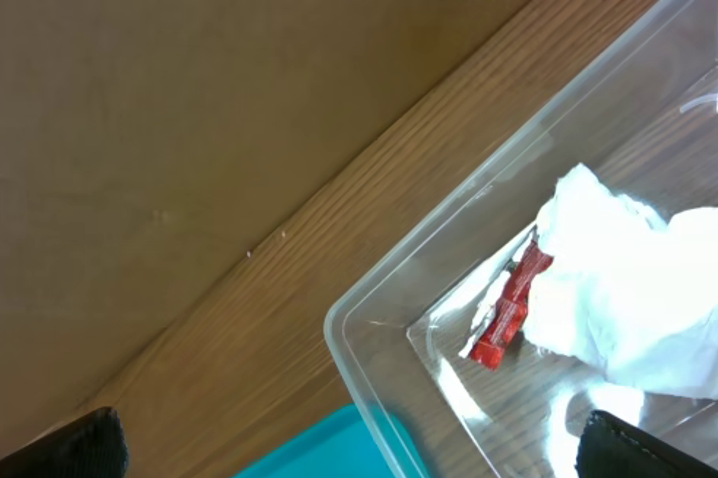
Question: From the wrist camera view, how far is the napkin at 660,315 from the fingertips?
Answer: 24.6cm

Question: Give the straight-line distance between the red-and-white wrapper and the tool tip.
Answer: 25.3cm

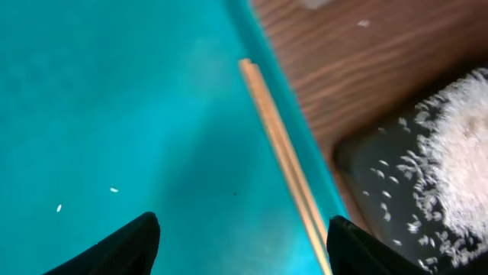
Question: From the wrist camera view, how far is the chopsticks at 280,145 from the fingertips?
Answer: 11.9cm

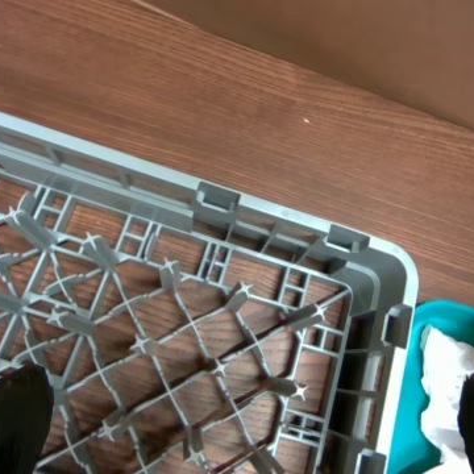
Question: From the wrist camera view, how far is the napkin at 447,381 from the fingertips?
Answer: 33.0cm

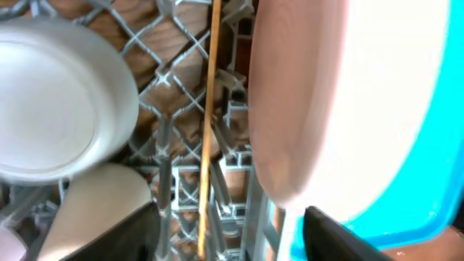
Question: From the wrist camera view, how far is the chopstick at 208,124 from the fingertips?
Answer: 15.1cm

